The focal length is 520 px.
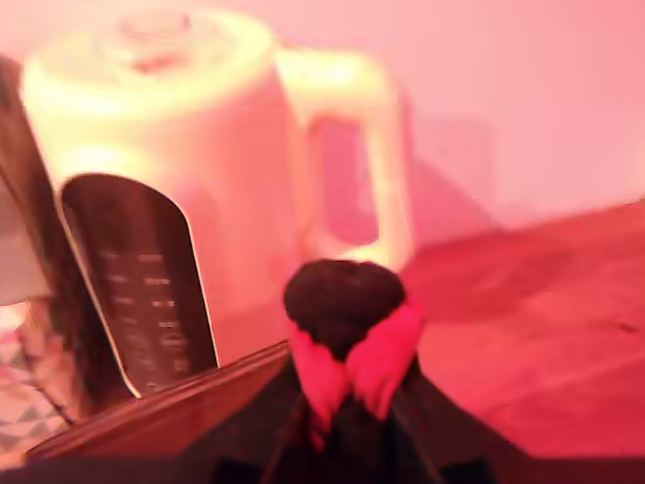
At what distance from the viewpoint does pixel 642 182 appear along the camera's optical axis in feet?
1.897

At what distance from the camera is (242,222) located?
0.291 m

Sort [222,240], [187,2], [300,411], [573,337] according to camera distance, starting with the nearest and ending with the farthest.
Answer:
[300,411], [222,240], [187,2], [573,337]

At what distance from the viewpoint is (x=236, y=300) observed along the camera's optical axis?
31.6 cm

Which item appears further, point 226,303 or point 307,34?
point 307,34

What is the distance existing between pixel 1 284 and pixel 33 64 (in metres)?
0.138

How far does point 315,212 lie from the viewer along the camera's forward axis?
0.329 metres

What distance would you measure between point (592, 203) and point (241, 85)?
46.3 centimetres

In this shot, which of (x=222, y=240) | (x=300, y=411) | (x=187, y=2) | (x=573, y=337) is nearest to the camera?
(x=300, y=411)

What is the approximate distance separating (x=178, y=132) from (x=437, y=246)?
35.3 cm

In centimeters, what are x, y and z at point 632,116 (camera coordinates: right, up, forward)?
(30.6, 12.4, 51.8)

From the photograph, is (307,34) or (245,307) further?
(307,34)

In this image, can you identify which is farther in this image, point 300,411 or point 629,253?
point 629,253

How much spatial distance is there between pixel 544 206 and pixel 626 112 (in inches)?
4.62

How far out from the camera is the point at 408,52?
416mm

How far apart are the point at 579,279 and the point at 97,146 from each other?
1.432 ft

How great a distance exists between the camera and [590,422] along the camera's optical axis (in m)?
0.384

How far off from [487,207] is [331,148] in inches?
7.70

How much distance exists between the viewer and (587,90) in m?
0.484

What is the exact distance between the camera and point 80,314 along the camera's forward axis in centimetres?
40.4

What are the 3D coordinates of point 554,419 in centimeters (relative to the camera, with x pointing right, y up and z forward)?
(17.1, -13.0, 38.7)

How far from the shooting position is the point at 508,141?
19.48 inches

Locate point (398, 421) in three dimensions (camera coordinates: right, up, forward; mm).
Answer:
(13, -31, 92)
